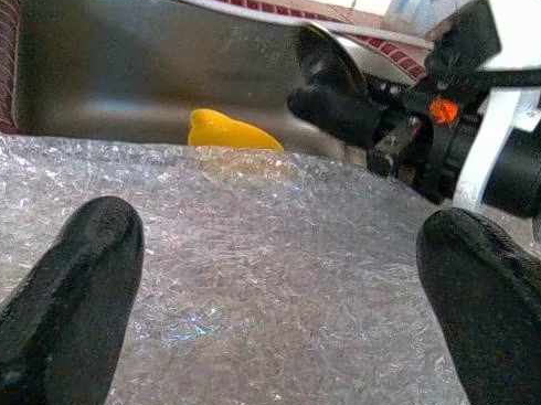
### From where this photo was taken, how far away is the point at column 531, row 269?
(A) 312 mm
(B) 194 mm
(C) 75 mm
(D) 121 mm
C

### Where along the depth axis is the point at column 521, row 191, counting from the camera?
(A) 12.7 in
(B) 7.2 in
B

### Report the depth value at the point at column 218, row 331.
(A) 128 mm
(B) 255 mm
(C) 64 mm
A

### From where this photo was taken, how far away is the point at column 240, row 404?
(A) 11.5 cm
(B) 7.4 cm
A

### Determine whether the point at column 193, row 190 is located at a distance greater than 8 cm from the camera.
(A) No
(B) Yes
B

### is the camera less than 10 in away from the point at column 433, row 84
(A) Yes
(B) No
A

